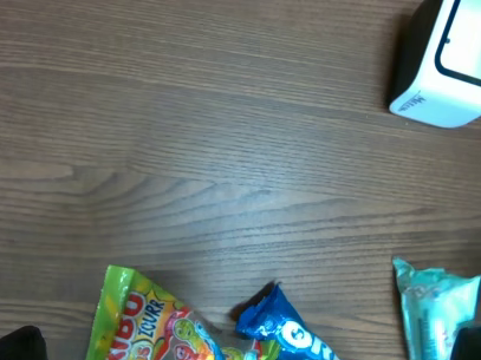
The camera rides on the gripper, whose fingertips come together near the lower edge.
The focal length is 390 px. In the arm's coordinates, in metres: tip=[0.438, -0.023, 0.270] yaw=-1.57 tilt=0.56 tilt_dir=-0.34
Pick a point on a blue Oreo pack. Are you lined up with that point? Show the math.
Blue Oreo pack: pixel (271, 320)
Spot straight below the gripper: (181, 266)
Offset right in the picture ≈ 0.080 m
Offset up in the picture ≈ -0.046 m
Picture right, in the arm's axes = (cos(yaw), sin(yaw)) = (cos(-1.57), sin(-1.57)) = (0.001, -1.000)
Picture up, in the arm's axes = (-sin(yaw), cos(yaw)) = (1.000, 0.001)
Move = offset right × picture right + offset up × picture up = 0.080 × (0.001, -1.000) + (-0.046) × (1.000, 0.001) = (-0.046, -0.080) m
Target = tip + move = (0.438, -0.023) + (-0.046, -0.080) = (0.392, -0.103) m
Distance to move = √((-0.046)² + (-0.080)²) = 0.092 m
Lined up (within 0.02 m)? 0.092 ≥ 0.02, so no
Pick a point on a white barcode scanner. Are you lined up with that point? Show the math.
White barcode scanner: pixel (462, 37)
Spot straight below the gripper: (181, 266)
Offset right in the picture ≈ 0.245 m
Offset up in the picture ≈ 0.216 m
Picture right, in the arm's axes = (cos(yaw), sin(yaw)) = (cos(-1.57), sin(-1.57)) = (0.001, -1.000)
Picture up, in the arm's axes = (-sin(yaw), cos(yaw)) = (1.000, 0.001)
Move = offset right × picture right + offset up × picture up = 0.245 × (0.001, -1.000) + 0.216 × (1.000, 0.001) = (0.216, -0.245) m
Target = tip + move = (0.438, -0.023) + (0.216, -0.245) = (0.654, -0.268) m
Distance to move = √(0.216² + (-0.245)²) = 0.327 m
Lined up (within 0.02 m)? 0.327 ≥ 0.02, so no
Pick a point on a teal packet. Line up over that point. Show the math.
Teal packet: pixel (439, 294)
Spot straight below the gripper: (181, 266)
Offset right in the picture ≈ 0.245 m
Offset up in the picture ≈ -0.023 m
Picture right, in the arm's axes = (cos(yaw), sin(yaw)) = (cos(-1.57), sin(-1.57)) = (0.001, -1.000)
Picture up, in the arm's axes = (-sin(yaw), cos(yaw)) = (1.000, 0.001)
Move = offset right × picture right + offset up × picture up = 0.245 × (0.001, -1.000) + (-0.023) × (1.000, 0.001) = (-0.023, -0.245) m
Target = tip + move = (0.438, -0.023) + (-0.023, -0.245) = (0.415, -0.268) m
Distance to move = √((-0.023)² + (-0.245)²) = 0.246 m
Lined up to begin with (within 0.02 m)? 0.246 ≥ 0.02, so no
